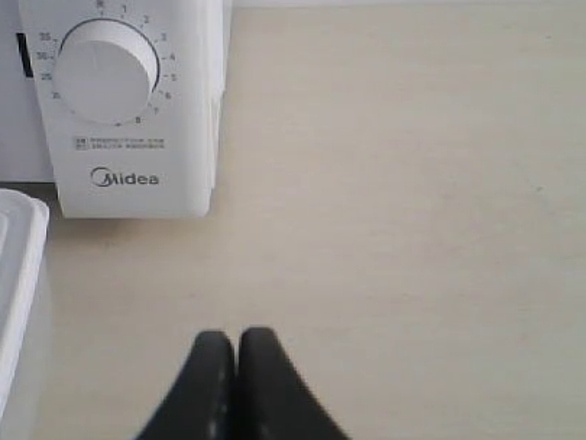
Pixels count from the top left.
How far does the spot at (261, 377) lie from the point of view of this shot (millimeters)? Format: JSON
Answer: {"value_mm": 99}
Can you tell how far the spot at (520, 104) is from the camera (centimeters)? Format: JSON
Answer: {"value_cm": 53.2}
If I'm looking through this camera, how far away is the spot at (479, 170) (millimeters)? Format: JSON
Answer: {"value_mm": 465}
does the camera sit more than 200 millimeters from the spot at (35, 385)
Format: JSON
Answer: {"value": true}
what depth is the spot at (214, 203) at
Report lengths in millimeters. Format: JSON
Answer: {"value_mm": 429}
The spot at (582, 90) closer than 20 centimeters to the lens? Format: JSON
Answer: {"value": false}
